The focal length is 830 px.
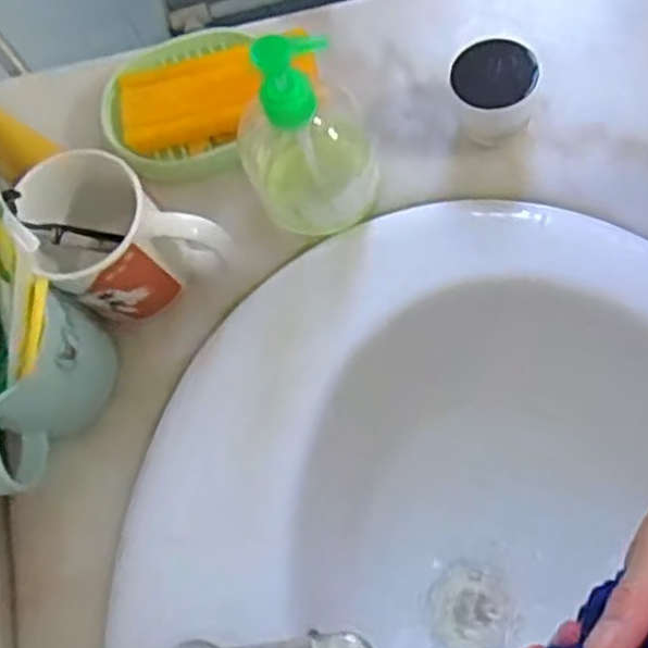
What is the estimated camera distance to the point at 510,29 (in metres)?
0.588

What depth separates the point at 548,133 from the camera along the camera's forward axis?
566 mm

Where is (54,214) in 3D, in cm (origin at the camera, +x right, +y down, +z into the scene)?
(-16.0, -6.7, 52.0)

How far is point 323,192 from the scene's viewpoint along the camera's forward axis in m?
0.590

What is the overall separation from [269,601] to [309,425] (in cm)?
10.8

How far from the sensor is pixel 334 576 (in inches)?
22.05

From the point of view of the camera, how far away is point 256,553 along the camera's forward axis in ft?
1.788

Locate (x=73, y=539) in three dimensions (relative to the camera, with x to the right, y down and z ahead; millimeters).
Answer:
(-154, 133, 561)

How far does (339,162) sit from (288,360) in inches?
5.77

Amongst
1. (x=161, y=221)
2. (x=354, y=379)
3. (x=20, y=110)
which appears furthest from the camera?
(x=20, y=110)

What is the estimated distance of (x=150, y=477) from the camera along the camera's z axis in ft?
1.750

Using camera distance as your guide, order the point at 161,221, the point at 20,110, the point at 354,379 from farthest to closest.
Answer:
1. the point at 20,110
2. the point at 354,379
3. the point at 161,221

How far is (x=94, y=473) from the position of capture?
572mm

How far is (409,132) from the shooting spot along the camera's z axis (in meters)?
0.595

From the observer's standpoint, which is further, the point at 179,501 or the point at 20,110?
the point at 20,110

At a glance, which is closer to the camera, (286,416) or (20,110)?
(286,416)

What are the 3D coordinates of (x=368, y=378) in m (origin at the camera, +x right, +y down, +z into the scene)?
(0.030, 0.035, 0.553)

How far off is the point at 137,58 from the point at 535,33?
0.967 feet

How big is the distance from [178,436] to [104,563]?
0.099 metres

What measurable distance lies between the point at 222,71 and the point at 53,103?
0.175 metres

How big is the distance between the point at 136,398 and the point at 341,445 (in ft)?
0.466

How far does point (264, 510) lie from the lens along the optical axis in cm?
54.8

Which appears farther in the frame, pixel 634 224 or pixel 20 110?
pixel 20 110
